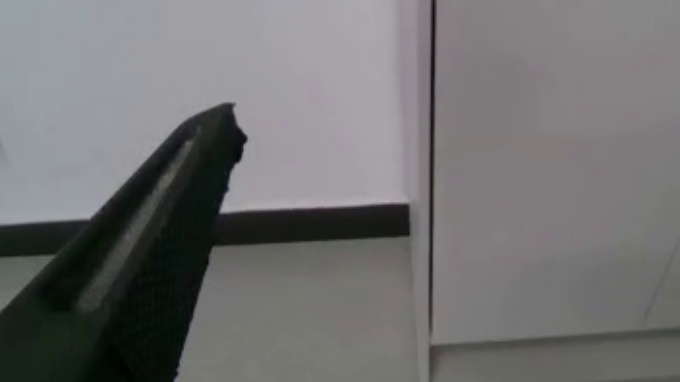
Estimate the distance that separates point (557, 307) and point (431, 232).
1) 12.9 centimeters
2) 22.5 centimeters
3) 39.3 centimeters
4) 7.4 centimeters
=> 2)
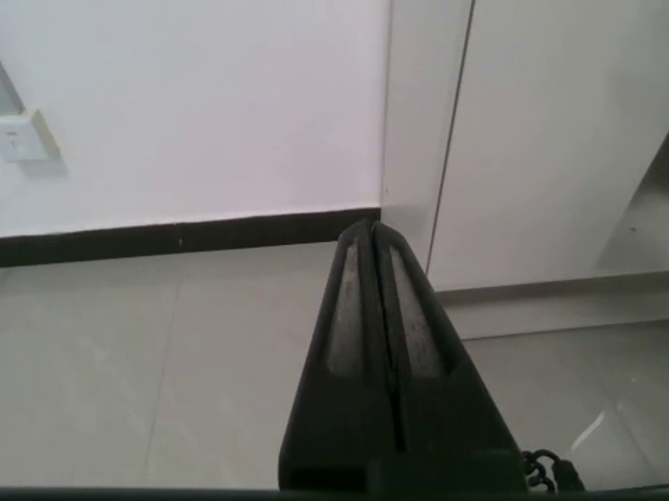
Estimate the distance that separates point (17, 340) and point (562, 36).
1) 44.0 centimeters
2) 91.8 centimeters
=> 2)
